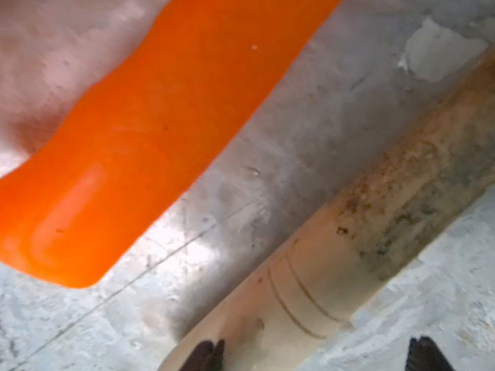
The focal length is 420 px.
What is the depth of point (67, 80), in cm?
9.2
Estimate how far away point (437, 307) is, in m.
0.13
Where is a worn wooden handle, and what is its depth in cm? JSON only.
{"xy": [364, 234], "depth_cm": 9.2}
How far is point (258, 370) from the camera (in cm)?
9.8
